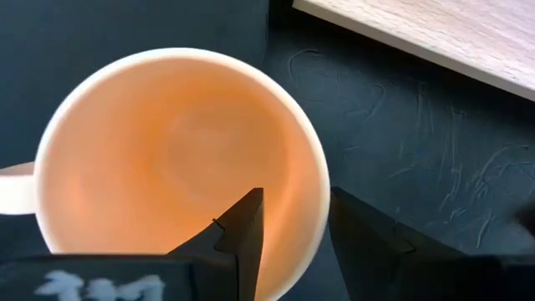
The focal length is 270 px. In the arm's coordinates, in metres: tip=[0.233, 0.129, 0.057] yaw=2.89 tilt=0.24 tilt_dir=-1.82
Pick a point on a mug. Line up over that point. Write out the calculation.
Mug: at (180, 159)
Where the gripper would land: (294, 197)
Gap right in the picture ~ -0.054 m
Gap up in the picture ~ 0.011 m
Picture right, in the arm's axes = (cos(yaw), sin(yaw)) = (cos(2.89), sin(2.89)) = (-0.969, 0.249)
Picture up, in the arm's axes = (-sin(yaw), cos(yaw)) = (-0.249, -0.969)
Move = gap right * picture right + gap up * picture up = -0.054 * (-0.969, 0.249) + 0.011 * (-0.249, -0.969) = (0.050, -0.024) m
Target = tip + move = (0.233, 0.129) + (0.050, -0.024) = (0.283, 0.105) m
Length of the move = sqrt(0.050**2 + (-0.024)**2) = 0.055 m
Already lined up (within 0.02 m)? 0.055 >= 0.02, so no
